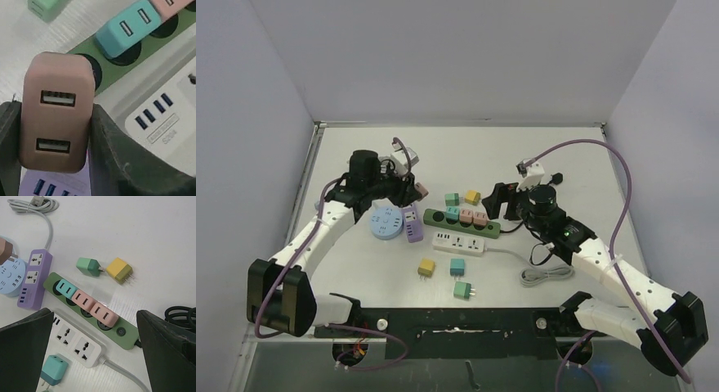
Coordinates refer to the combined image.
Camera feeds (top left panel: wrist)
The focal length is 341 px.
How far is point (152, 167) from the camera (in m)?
0.08
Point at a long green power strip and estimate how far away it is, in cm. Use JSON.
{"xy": [129, 57], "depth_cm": 29.8}
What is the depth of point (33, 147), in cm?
12.4
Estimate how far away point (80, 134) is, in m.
0.12
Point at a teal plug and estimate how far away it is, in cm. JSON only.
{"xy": [127, 28], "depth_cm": 25.4}
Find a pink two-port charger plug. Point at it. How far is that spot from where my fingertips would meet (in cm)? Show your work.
Where the fingertips would meet: at (54, 107), depth: about 15.0 cm
Pink two-port charger plug: at (56, 87), depth: about 12.0 cm
Forward = object depth - fingertip depth = 12.0 - 15.0 = -3.0 cm
Right of the fingertips: about 0.2 cm
Down from the fingertips: about -1.0 cm
Straight-line distance = sqrt(forward^2 + right^2 + down^2) = sqrt((-3.0)^2 + 0.2^2 + (-1.0)^2) = 3.2 cm
